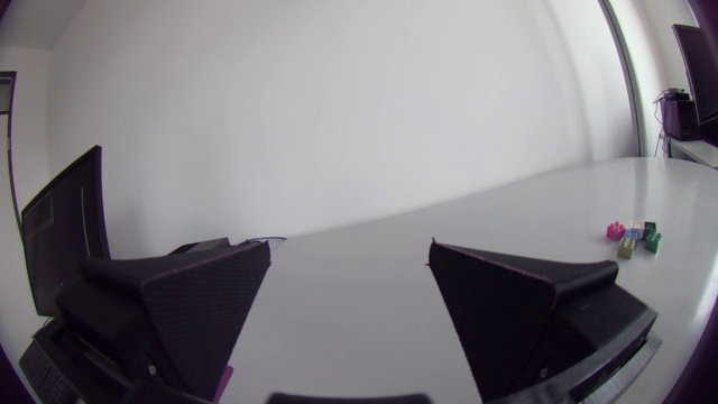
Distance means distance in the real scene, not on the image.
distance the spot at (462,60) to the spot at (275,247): 852 mm
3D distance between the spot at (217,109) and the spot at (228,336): 861 mm
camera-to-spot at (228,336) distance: 71 mm
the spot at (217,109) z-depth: 768 mm
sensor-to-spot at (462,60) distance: 697 mm
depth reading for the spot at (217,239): 809 mm
